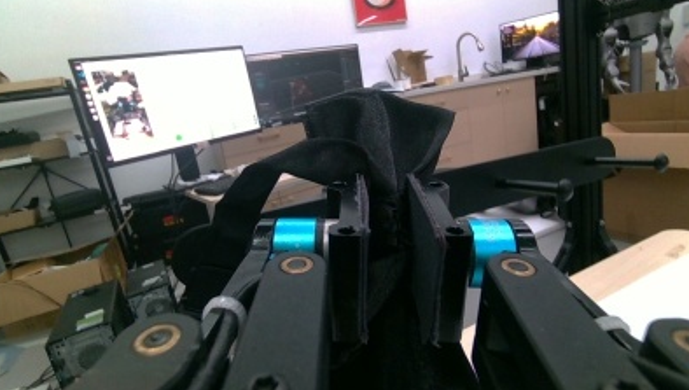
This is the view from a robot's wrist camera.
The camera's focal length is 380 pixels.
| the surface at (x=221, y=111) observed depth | 1.5 m |
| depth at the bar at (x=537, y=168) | 0.2 m |
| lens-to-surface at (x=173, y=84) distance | 1.4 m |
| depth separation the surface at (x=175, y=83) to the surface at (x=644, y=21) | 1.3 m |
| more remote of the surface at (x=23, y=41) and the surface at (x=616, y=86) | the surface at (x=616, y=86) |
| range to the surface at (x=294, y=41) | 2.8 m |
